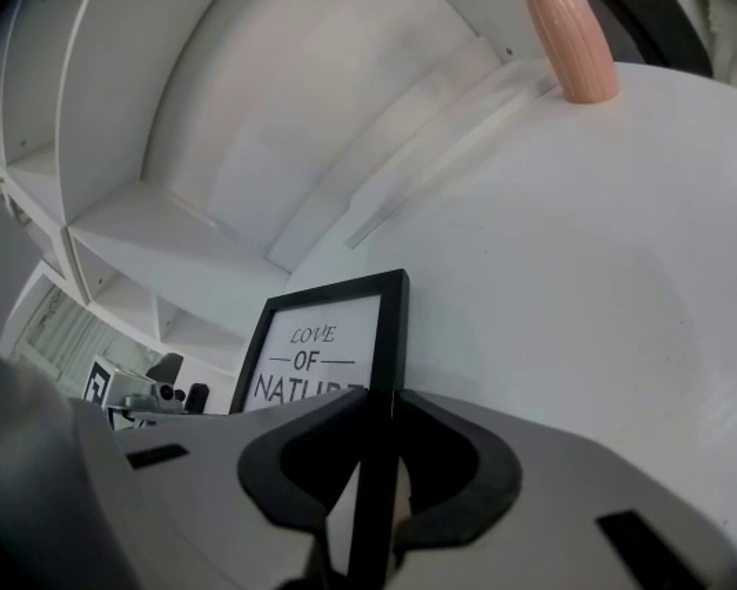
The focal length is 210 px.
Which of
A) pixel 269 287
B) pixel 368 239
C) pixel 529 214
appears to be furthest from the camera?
pixel 269 287

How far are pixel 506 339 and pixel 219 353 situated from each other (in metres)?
0.734

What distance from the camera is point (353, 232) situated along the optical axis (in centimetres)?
27.6

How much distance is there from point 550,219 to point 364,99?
1.277 feet

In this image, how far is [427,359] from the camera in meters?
0.115

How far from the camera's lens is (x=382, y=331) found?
0.412 feet

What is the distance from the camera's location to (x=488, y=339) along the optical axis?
93 millimetres

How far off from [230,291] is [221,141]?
324 mm

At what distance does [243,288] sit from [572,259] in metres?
0.533

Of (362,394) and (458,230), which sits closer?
(362,394)

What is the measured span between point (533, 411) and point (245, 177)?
565 millimetres

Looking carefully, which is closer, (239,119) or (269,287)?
(239,119)

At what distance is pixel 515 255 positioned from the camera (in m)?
0.099

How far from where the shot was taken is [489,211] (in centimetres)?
12.7

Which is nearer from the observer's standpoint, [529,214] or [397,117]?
[529,214]

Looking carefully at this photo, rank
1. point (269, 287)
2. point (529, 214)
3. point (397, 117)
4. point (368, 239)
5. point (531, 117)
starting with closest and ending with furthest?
point (529, 214)
point (531, 117)
point (368, 239)
point (397, 117)
point (269, 287)

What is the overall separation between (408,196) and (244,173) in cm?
38.9

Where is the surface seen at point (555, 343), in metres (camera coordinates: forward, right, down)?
(0.067, 0.078, 0.021)

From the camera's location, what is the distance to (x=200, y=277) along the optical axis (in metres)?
0.379

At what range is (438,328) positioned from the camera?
12.0 cm

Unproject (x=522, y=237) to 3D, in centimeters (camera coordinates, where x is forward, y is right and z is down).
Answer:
(9.9, 8.8, -3.3)

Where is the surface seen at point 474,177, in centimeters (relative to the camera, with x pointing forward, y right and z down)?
(15.5, 9.2, -10.5)

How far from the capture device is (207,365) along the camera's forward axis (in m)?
0.532
